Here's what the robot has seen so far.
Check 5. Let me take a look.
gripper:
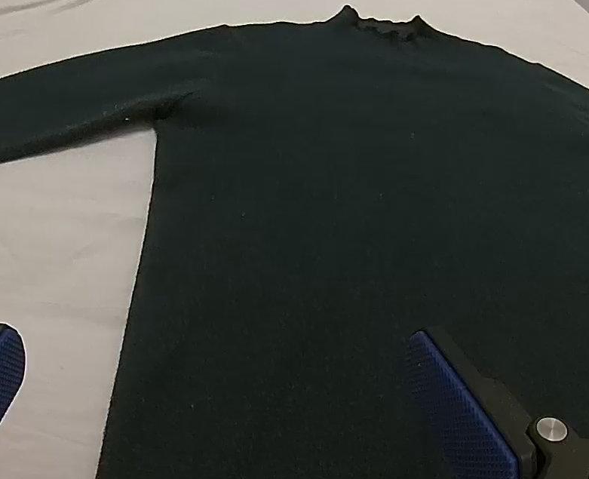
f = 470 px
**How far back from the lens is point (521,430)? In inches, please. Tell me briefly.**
The camera sees point (521,430) at a depth of 2.9 inches.

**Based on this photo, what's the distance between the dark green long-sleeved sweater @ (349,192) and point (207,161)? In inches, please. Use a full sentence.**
The distance separating the dark green long-sleeved sweater @ (349,192) and point (207,161) is roughly 4.0 inches.

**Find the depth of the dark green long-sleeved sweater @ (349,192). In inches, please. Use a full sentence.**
From the viewpoint of this photo, the dark green long-sleeved sweater @ (349,192) is 12.6 inches away.

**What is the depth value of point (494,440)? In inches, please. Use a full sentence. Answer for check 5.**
Relative to the camera, point (494,440) sits at a depth of 2.9 inches.

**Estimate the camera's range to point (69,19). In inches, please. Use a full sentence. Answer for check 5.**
The distance between the camera and point (69,19) comes out to 18.4 inches.

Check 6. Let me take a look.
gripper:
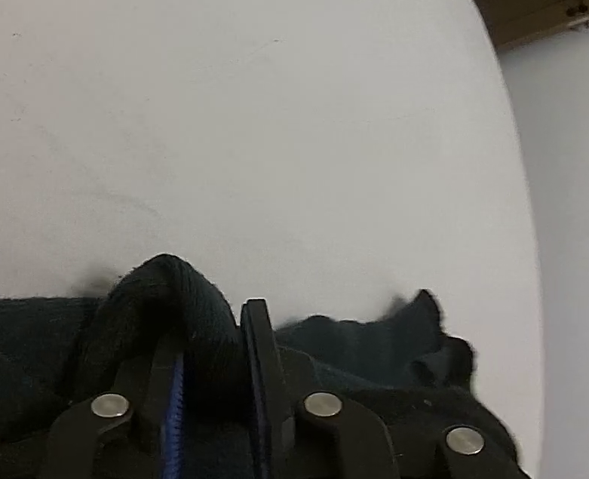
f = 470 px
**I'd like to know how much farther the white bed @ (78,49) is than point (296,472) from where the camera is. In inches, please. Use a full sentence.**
The offset in depth of the white bed @ (78,49) relative to point (296,472) is 2.2 inches.

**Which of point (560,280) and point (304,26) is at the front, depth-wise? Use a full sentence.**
Comparing point (560,280) with point (304,26), the nearer to the camera is point (304,26).

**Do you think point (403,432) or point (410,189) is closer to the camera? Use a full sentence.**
In the depth comparison of point (403,432) and point (410,189), the closer one is point (403,432).

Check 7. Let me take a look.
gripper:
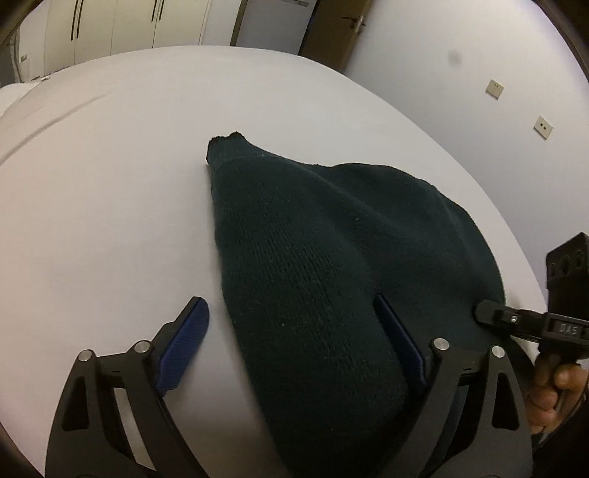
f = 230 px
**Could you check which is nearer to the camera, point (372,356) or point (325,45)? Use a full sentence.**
Of point (325,45) and point (372,356), the one nearer the lens is point (372,356).

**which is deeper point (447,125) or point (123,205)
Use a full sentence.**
Of point (447,125) and point (123,205), the one sitting further away is point (447,125).

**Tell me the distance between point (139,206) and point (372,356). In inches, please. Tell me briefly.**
Point (139,206) and point (372,356) are 5.8 inches apart.

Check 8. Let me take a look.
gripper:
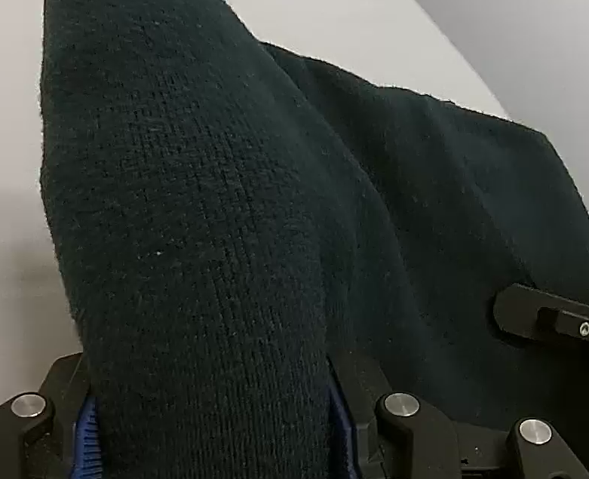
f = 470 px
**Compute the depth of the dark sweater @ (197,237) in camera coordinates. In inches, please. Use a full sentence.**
Measured from the camera, the dark sweater @ (197,237) is 3.2 inches away.

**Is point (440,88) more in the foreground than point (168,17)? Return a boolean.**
false

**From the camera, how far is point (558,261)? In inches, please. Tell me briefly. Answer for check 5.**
The picture puts point (558,261) at a depth of 12.0 inches.

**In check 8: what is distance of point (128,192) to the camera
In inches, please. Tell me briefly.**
Measured from the camera, point (128,192) is 3.1 inches away.

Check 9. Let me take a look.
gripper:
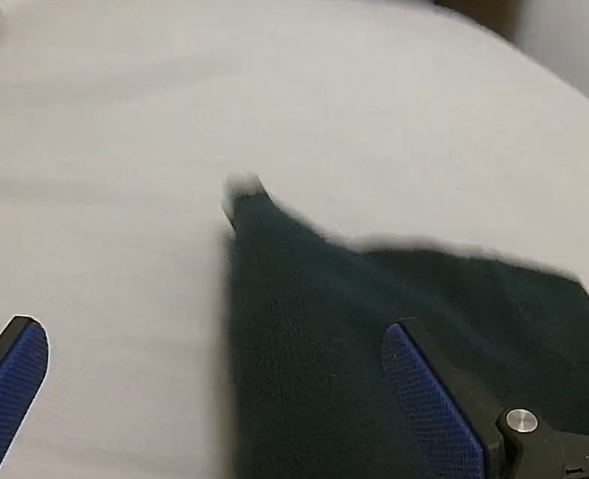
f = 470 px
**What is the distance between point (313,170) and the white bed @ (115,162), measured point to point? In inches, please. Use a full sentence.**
As the crow flies, point (313,170) to the white bed @ (115,162) is 6.5 inches.

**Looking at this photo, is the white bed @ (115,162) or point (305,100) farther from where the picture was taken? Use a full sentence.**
Of the white bed @ (115,162) and point (305,100), the more distant from the viewpoint is point (305,100).

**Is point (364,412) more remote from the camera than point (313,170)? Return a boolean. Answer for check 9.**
false

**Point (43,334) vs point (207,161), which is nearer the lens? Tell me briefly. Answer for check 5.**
Depth-wise, of point (43,334) and point (207,161), the nearer is point (43,334).

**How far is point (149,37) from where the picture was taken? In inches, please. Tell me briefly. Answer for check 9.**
The range from the camera to point (149,37) is 26.1 inches.

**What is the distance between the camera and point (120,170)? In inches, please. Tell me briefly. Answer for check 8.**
The picture puts point (120,170) at a depth of 3.1 inches.

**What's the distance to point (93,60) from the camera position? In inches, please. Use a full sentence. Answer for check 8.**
The estimated depth of point (93,60) from the camera is 3.3 inches.

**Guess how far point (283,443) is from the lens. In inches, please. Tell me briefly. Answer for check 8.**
Judging by eye, point (283,443) is 3.0 inches from the camera.

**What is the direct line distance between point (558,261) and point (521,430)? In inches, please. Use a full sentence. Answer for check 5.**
The actual distance between point (558,261) and point (521,430) is close to 11.0 inches.

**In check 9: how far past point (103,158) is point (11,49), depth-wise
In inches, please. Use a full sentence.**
Point (11,49) is farther from the camera than point (103,158) by 8.7 inches.

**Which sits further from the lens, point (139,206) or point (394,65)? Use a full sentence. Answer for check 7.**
Measured from the camera, the farther of point (394,65) and point (139,206) is point (394,65).

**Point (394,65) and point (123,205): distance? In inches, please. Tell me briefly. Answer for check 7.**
The distance separating point (394,65) and point (123,205) is roughly 78.1 inches.

